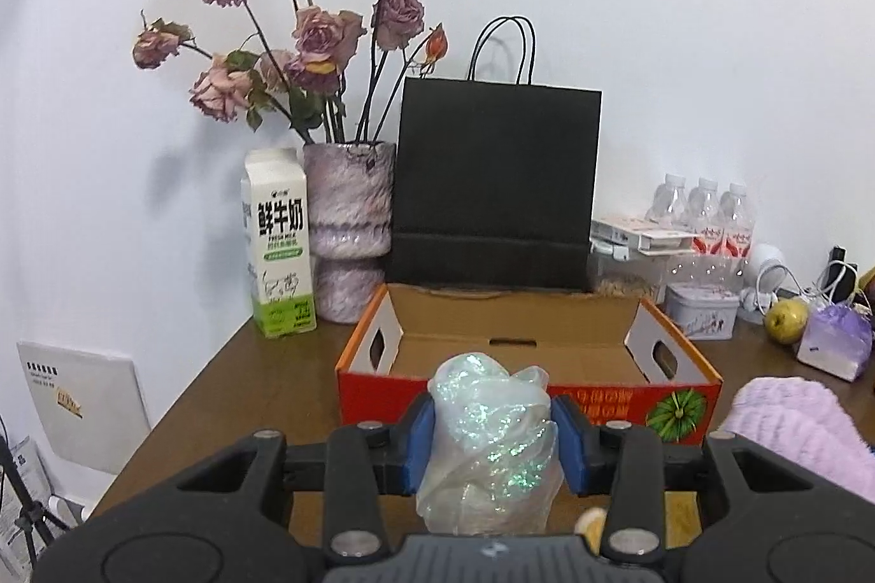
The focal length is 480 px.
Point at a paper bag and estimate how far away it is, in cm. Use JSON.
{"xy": [495, 188], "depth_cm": 58.9}
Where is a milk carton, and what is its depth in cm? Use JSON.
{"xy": [279, 252], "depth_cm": 53.6}
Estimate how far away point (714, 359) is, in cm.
58.5
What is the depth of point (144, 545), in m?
0.05
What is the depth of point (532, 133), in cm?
56.9
